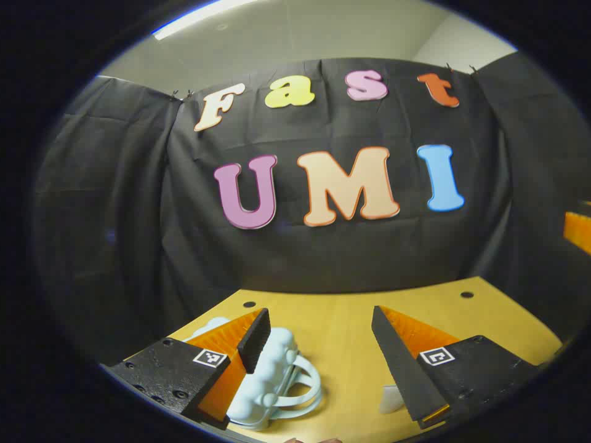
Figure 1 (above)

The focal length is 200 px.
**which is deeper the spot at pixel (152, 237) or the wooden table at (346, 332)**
The spot at pixel (152, 237).

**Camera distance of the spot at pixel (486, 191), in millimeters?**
~504 mm.

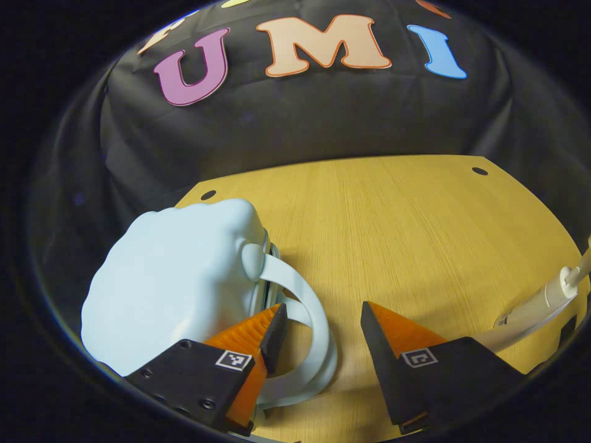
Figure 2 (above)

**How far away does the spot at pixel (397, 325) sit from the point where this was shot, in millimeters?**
~92 mm.

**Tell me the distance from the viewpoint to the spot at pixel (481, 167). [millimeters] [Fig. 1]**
~497 mm.

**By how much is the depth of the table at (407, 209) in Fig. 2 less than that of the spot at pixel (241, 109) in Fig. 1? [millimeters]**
445 mm.

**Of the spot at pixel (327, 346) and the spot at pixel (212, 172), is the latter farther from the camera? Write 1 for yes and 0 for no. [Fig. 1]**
1

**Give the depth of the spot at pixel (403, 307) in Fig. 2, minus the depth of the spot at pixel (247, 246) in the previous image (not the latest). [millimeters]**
-566 mm.

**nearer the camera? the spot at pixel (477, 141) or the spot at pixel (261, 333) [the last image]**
The spot at pixel (261, 333).

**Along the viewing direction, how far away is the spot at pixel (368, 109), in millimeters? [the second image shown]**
~405 mm.

